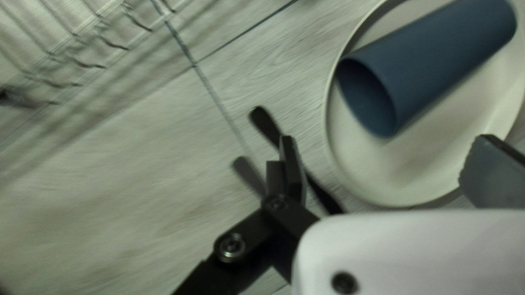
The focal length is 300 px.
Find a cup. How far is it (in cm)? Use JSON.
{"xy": [426, 59], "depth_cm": 28.0}
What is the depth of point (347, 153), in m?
0.36
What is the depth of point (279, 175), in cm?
13.1
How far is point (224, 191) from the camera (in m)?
0.35
